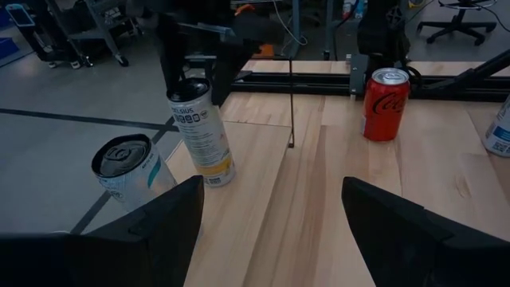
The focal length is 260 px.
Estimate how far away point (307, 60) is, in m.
2.822
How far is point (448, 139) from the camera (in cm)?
46.5
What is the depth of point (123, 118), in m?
2.386
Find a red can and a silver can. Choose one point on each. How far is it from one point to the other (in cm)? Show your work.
Red can: pixel (388, 87), depth ≈ 40.3 cm
Silver can: pixel (496, 140), depth ≈ 41.1 cm
Offset in the image plane ≈ 19.8 cm
Depth offset = 41.1 - 40.3 = 0.8 cm
Total distance = sqrt(offset in the image plane^2 + depth offset^2) = sqrt(19.8^2 + 0.8^2) = 19.8 cm
